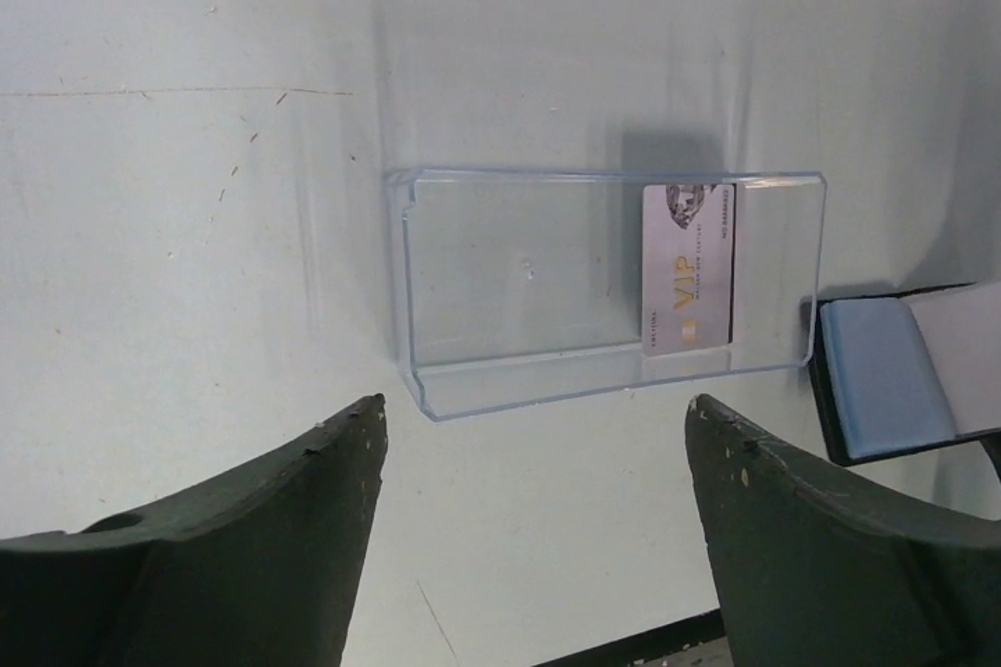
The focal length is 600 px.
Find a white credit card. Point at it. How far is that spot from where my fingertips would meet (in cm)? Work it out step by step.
Where the fingertips would meet: at (534, 411), depth ≈ 14.9 cm
White credit card: at (690, 211), depth ≈ 30.1 cm
Forward = object depth - fingertip depth = 30.1 - 14.9 = 15.2 cm
Right of the fingertips ≈ 7.7 cm
Down from the fingertips ≈ -8.1 cm
Total distance = √(forward² + right² + down²) = √(15.2² + 7.7² + (-8.1)²) = 18.9 cm
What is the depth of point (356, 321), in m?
0.272
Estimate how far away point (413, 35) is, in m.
0.258
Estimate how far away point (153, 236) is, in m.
0.235
